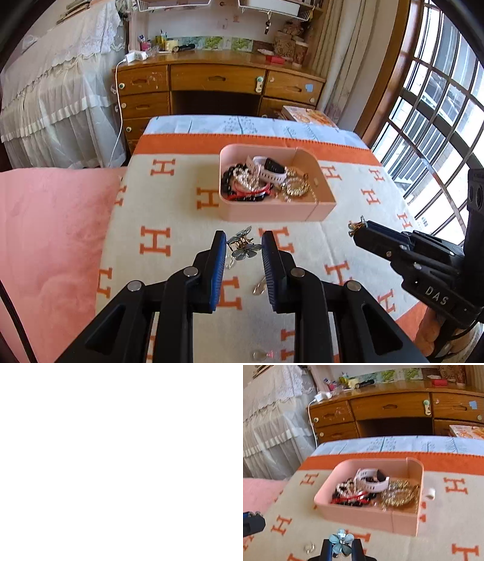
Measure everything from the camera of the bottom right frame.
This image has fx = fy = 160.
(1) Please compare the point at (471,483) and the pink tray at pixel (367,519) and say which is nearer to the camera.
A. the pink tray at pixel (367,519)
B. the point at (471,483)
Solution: A
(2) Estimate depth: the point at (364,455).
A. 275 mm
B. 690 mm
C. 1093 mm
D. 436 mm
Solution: D
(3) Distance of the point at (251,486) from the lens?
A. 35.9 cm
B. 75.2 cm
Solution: B
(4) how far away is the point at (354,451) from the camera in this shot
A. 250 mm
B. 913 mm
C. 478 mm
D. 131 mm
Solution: C
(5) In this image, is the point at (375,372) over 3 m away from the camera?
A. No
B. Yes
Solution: A
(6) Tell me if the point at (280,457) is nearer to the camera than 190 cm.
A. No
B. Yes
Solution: B
